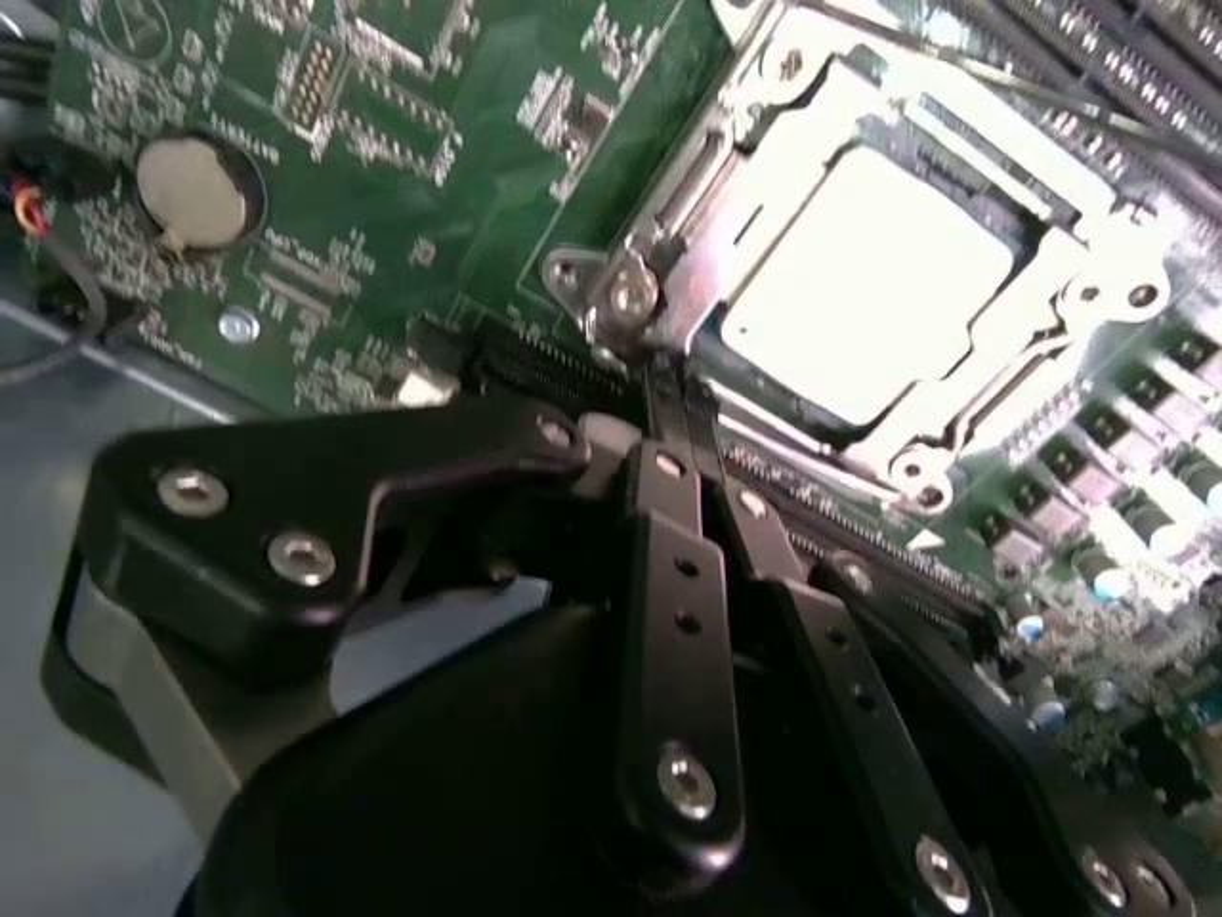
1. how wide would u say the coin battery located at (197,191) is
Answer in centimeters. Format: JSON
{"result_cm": 2.2}
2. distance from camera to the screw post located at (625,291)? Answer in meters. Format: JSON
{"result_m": 0.142}
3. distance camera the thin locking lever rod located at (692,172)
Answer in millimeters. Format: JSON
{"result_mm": 130}
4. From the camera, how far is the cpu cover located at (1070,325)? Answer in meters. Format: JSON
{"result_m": 0.141}
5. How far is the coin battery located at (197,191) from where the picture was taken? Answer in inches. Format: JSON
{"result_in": 5.4}
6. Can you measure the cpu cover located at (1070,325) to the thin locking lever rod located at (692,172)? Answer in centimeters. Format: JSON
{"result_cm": 7.7}
